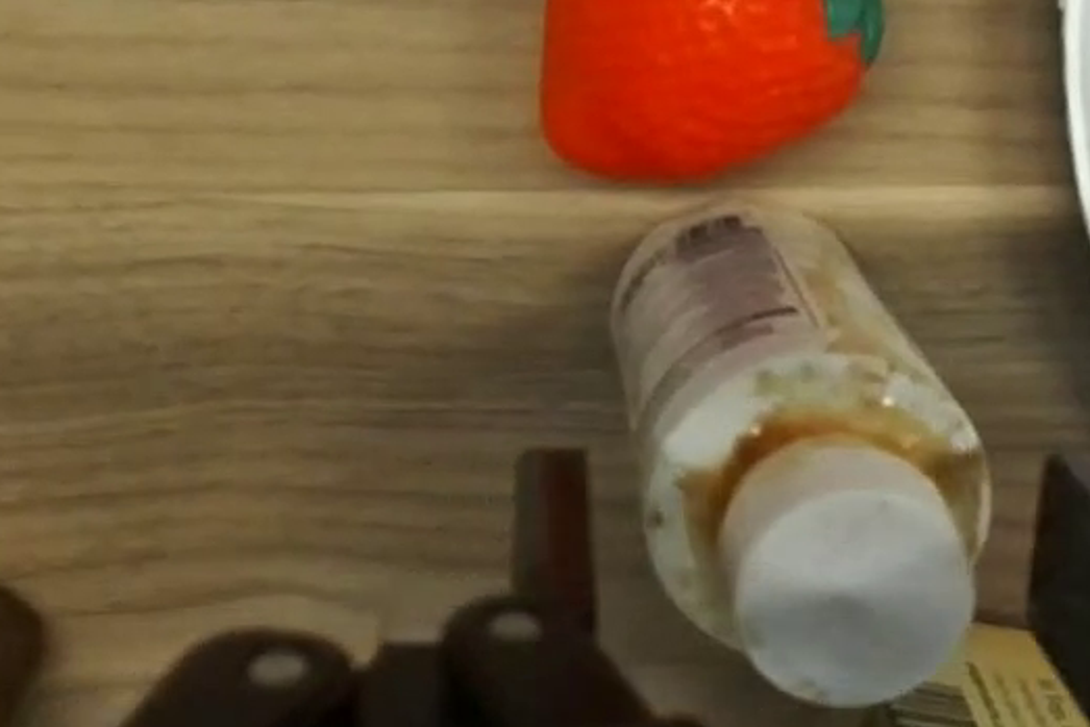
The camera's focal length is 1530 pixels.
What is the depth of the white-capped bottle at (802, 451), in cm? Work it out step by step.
Real size ~ 3.8 cm
Edge pixels: (645, 478), (970, 423)
Apparent size = sqrt((970 - 645)**2 + (478 - 423)**2) = 330 px
Distance = focal length * real size / apparent size = 1530 * 3.8 / 330 = 17.6 cm
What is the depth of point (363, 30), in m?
0.238
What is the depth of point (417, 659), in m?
0.129
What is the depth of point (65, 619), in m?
0.272
